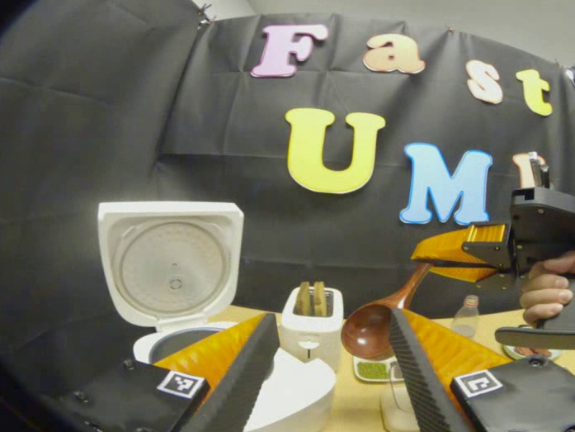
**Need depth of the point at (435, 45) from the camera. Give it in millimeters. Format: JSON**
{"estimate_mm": 775}

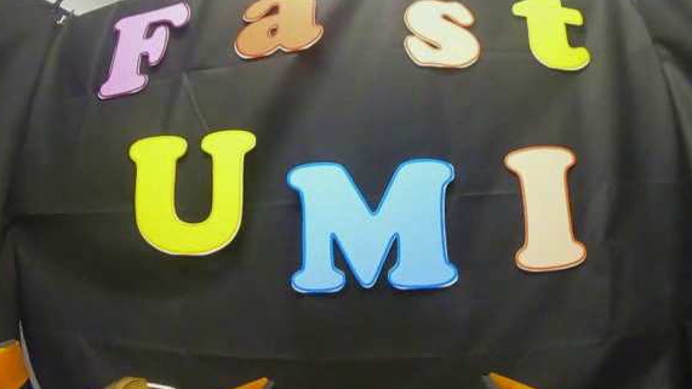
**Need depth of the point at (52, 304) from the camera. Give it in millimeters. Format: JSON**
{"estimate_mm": 773}

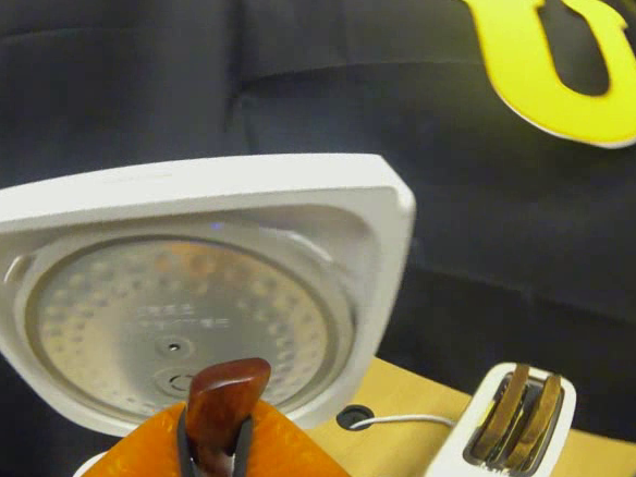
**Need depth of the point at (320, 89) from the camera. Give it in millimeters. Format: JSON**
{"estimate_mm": 562}

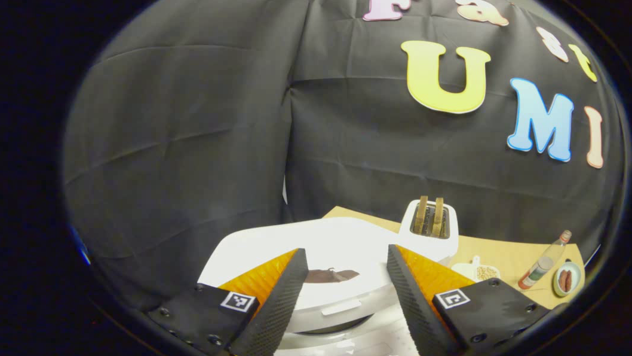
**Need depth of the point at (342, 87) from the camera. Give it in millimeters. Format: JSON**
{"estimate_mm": 707}

